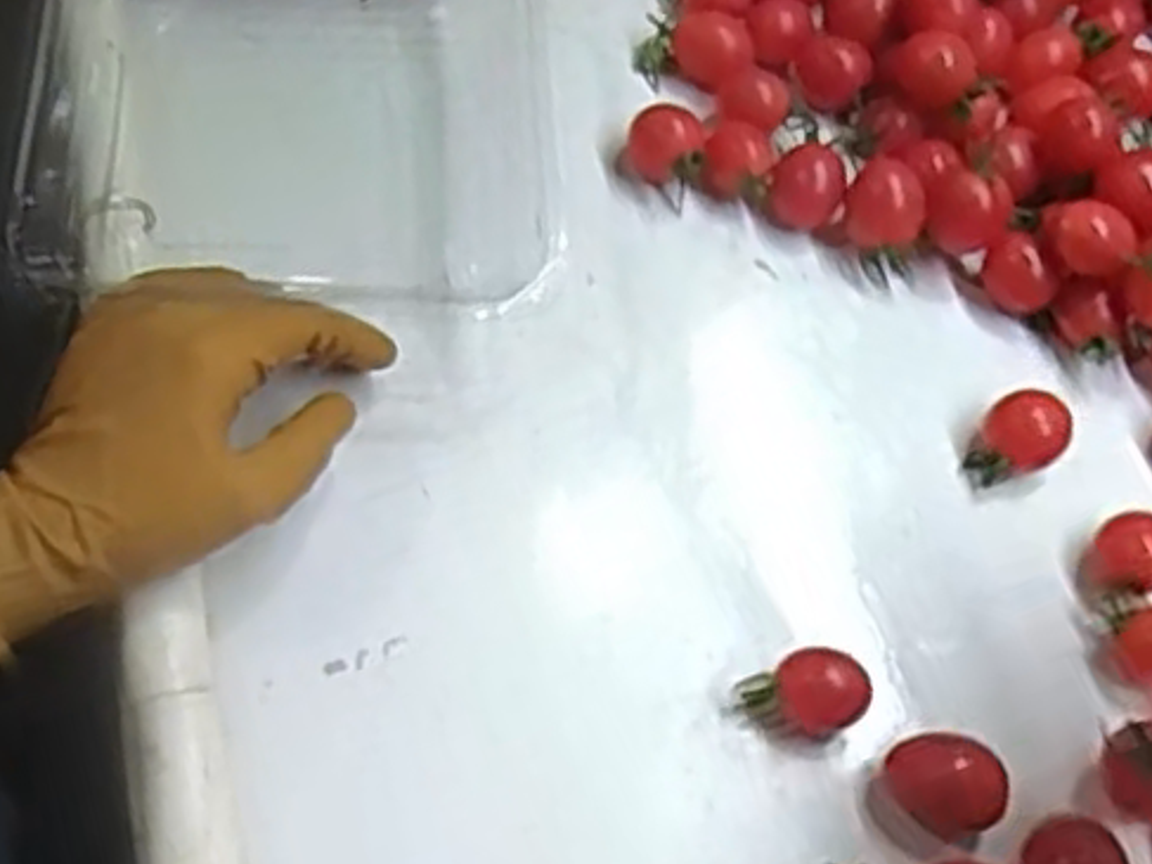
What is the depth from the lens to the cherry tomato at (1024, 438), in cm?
44.4
